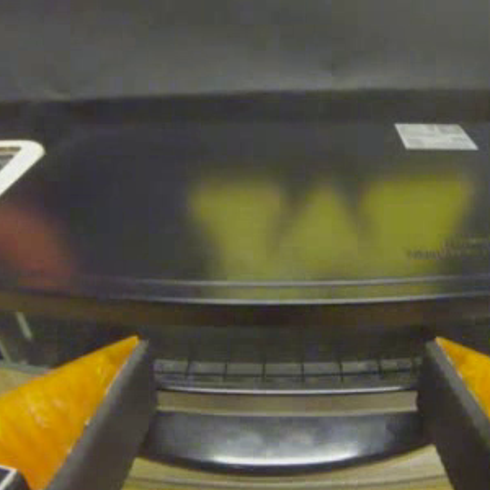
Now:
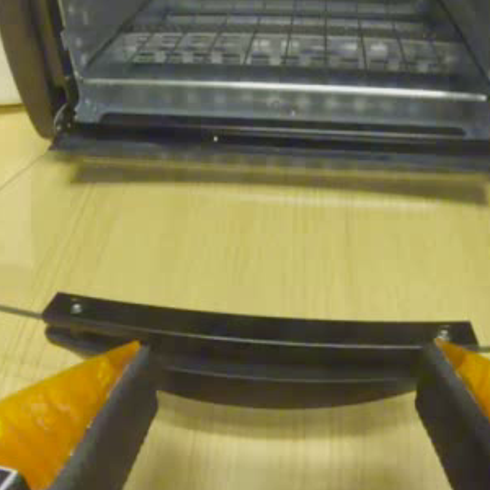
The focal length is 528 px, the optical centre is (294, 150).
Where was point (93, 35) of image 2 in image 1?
hidden
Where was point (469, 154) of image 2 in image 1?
out of view
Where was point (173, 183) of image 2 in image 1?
out of view
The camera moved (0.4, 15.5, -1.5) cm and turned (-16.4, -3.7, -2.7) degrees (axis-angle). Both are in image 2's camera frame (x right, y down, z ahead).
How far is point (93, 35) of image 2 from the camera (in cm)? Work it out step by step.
In image 1: hidden, so can't triangulate
Depth ≈ 31.2 cm
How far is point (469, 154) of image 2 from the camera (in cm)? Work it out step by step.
In image 1: out of view, so can't triangulate
Depth ≈ 29.2 cm
